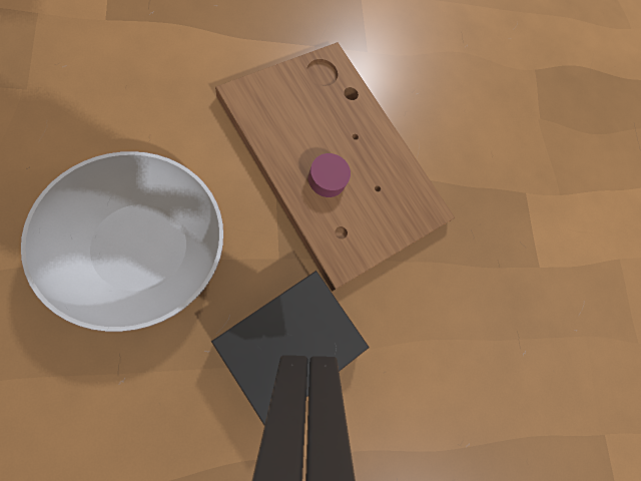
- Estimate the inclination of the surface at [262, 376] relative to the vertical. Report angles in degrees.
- 90°
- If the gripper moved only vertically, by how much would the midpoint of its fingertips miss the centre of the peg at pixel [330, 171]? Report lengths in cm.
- 12.2 centimeters
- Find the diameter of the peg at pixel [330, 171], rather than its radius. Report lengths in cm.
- 2.6 centimeters
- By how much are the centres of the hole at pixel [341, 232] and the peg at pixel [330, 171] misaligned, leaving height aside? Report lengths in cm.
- 3.8 centimeters
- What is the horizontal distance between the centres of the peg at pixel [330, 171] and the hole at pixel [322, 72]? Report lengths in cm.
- 8.6 centimeters
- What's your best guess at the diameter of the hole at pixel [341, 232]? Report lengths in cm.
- 0.9 centimeters
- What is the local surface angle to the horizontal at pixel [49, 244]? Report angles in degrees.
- 47°
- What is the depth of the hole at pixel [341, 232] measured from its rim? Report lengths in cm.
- 0.3 centimeters
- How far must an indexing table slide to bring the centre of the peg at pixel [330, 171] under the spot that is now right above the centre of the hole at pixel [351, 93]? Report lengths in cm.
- 7.2 centimeters
